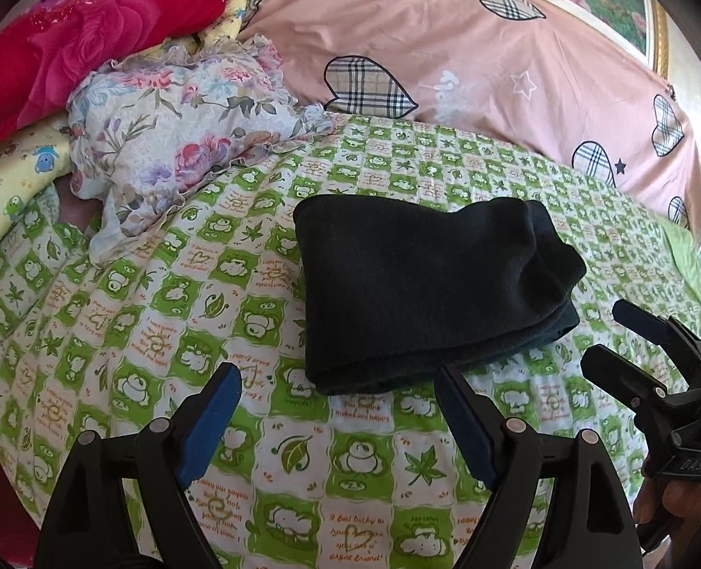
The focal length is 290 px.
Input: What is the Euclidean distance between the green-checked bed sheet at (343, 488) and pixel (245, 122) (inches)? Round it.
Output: ~17 inches
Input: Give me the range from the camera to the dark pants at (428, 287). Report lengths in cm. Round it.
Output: Its depth is about 17 centimetres.
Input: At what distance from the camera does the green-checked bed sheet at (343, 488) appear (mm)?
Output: Approximately 133 millimetres.
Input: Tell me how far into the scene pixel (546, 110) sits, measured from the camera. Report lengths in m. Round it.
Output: Roughly 0.40 metres from the viewpoint.
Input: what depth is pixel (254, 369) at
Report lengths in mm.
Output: Roughly 182 millimetres.
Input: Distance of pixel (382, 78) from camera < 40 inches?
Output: yes
